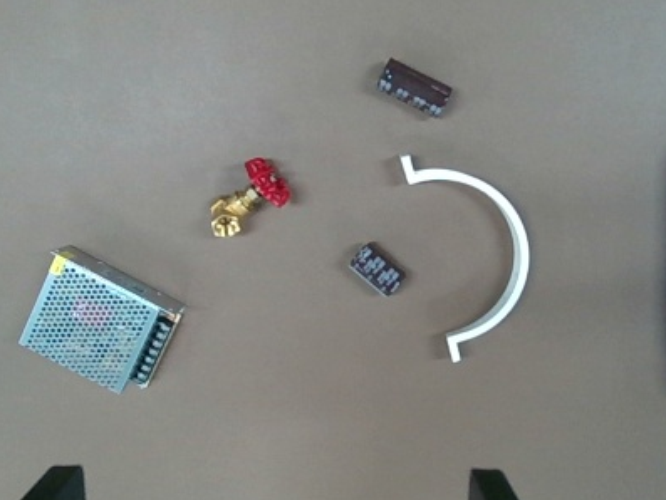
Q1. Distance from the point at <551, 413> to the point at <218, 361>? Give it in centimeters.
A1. 33.3 cm.

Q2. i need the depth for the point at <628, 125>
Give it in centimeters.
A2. 59.1 cm.

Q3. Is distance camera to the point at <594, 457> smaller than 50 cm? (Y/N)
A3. N.

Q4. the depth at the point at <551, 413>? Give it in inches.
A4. 25.3 in.

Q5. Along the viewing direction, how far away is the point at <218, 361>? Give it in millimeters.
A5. 646 mm.

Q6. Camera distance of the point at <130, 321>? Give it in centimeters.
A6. 61.3 cm.

